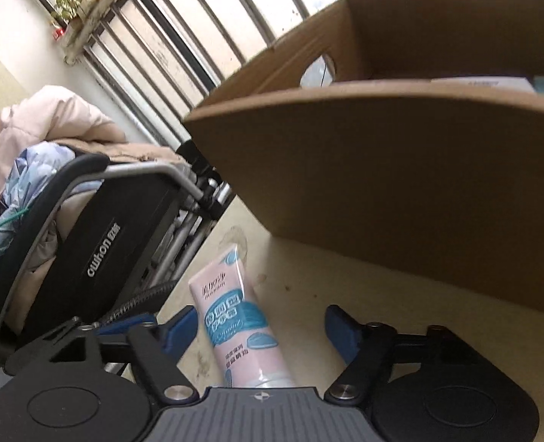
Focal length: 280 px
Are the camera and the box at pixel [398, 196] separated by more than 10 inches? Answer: nope
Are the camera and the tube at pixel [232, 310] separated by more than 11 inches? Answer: nope
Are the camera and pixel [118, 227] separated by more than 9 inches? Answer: yep
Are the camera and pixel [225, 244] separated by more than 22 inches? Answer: nope
